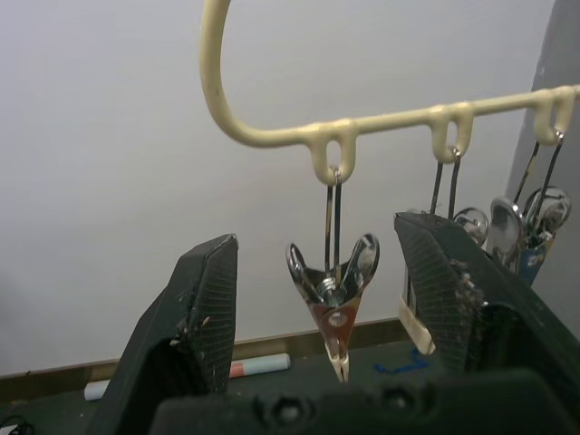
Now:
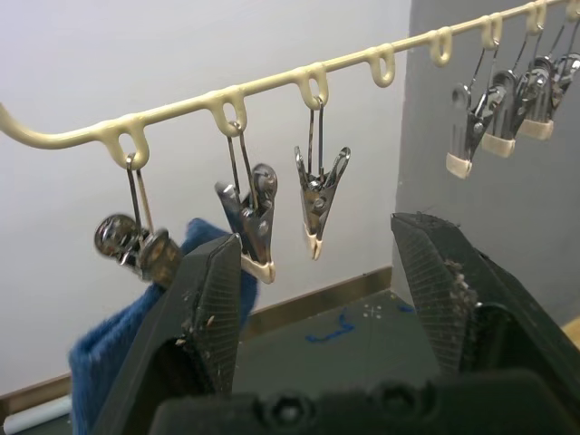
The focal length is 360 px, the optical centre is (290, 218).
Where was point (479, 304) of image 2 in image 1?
on the gripper
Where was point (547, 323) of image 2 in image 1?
on the gripper
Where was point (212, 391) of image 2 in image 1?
on the gripper
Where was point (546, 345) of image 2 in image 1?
on the gripper
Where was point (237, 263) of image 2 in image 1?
on the gripper
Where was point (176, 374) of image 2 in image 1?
on the gripper
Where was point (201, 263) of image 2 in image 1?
on the gripper
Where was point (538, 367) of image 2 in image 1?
on the gripper
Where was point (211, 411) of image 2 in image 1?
on the gripper
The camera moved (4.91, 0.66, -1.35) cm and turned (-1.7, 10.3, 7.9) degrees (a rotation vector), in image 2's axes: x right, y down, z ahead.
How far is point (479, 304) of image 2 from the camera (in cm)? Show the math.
In image 1: it moves with the camera, so can't triangulate
Estimated depth ≈ 6.4 cm
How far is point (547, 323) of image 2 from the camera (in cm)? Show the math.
In image 1: it moves with the camera, so can't triangulate
Estimated depth ≈ 6.3 cm
